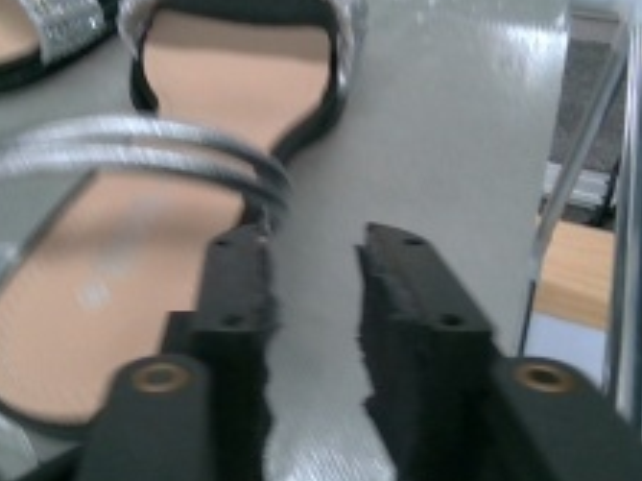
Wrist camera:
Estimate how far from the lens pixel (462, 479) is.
8.3 cm
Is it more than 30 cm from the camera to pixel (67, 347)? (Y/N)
N
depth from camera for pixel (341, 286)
20.6 cm
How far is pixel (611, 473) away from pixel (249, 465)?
4.3 cm
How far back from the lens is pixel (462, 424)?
8.0 cm
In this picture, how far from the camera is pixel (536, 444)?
6.3 cm
